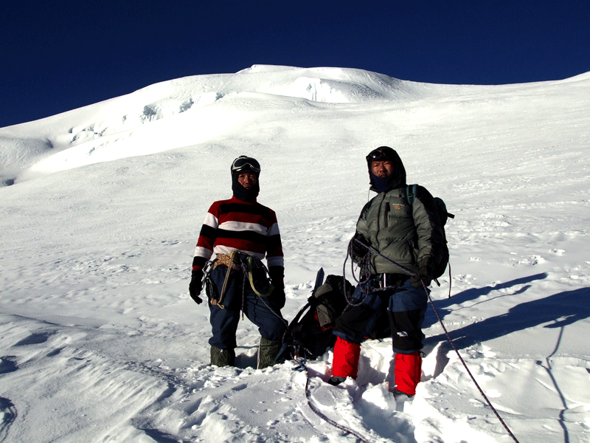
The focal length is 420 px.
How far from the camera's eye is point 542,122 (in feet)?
59.5

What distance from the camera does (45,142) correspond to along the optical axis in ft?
221

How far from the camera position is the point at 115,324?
14.7 ft

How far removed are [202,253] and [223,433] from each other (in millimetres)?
1521

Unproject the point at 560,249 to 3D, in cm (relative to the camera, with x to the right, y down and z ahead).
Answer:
(353, 38, 562)

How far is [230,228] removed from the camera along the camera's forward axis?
3377mm

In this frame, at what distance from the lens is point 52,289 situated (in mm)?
6316

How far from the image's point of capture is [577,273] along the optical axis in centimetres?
470

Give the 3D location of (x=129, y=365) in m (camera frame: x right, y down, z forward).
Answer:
(-1.21, 1.05, 3.08)

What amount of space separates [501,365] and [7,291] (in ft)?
22.3

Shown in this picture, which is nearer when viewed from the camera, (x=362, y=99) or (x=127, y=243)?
(x=127, y=243)

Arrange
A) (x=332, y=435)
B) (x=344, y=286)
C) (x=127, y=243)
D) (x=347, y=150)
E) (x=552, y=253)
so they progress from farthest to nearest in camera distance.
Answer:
(x=347, y=150), (x=127, y=243), (x=552, y=253), (x=344, y=286), (x=332, y=435)

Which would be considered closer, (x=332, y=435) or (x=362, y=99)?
(x=332, y=435)

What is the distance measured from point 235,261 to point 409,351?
4.72 ft

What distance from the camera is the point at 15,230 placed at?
1223 centimetres

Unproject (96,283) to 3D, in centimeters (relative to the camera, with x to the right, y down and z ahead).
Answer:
(-304, 95, 649)

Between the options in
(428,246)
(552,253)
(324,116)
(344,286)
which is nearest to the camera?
(428,246)

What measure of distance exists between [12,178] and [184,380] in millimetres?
58535

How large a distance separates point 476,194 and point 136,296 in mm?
7987

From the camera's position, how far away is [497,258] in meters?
5.66

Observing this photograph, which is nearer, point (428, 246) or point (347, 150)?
point (428, 246)

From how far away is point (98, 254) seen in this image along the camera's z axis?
28.1 feet

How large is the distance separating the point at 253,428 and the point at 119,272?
556 centimetres
